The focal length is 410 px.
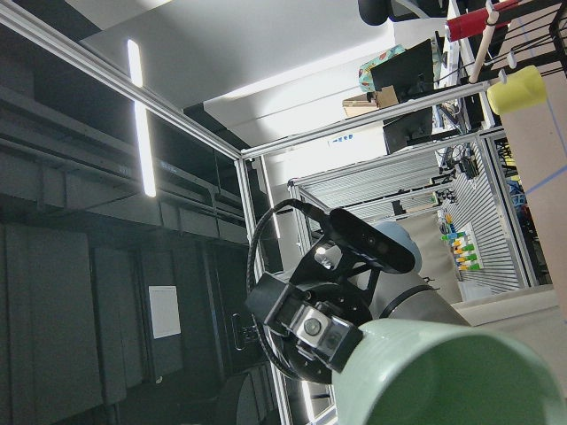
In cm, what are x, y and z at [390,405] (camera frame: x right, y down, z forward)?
(6.6, 12.2, 25.4)

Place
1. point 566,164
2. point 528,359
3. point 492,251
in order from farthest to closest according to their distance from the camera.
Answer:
1. point 492,251
2. point 566,164
3. point 528,359

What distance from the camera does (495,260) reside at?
2176 millimetres

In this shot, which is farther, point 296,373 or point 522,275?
point 522,275

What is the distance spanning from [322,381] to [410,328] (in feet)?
0.45

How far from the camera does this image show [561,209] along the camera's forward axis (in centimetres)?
103.1

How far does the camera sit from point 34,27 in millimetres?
726

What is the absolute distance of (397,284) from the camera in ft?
1.46

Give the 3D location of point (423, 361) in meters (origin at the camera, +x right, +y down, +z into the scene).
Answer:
(0.087, 0.094, 0.254)

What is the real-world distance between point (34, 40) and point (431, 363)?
32.87 inches

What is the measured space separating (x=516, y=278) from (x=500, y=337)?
1.92 m

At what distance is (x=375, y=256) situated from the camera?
1.148 ft

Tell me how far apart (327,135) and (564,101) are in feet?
2.70

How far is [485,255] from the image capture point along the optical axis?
240.6 centimetres

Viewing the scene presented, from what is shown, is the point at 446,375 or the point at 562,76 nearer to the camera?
the point at 446,375

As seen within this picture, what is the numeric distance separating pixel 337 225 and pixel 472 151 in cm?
192.6

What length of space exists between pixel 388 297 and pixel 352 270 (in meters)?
0.09

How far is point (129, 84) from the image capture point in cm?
100.6

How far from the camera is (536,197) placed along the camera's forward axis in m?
1.20

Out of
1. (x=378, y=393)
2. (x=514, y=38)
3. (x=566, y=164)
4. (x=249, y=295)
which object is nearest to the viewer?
(x=378, y=393)

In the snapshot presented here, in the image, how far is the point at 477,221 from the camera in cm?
239.9

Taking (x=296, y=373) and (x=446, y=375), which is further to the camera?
(x=296, y=373)

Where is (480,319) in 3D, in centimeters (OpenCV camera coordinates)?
(82.8, 45.6, 171.6)
